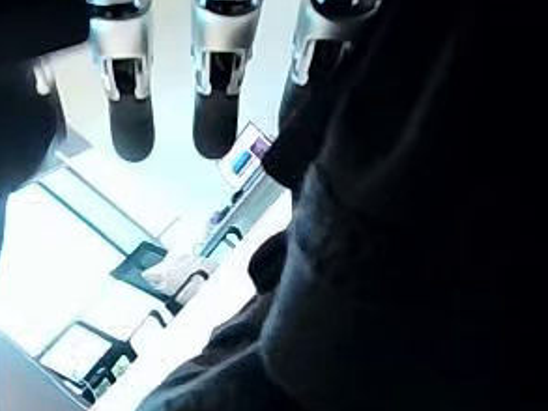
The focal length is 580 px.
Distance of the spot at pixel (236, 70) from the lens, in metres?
Roughly 0.183 m from the viewpoint.
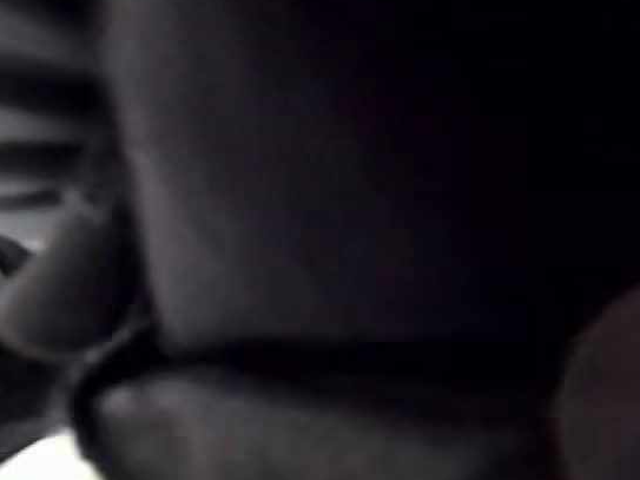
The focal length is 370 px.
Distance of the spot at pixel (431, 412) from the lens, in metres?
Roughly 0.053 m from the viewpoint.
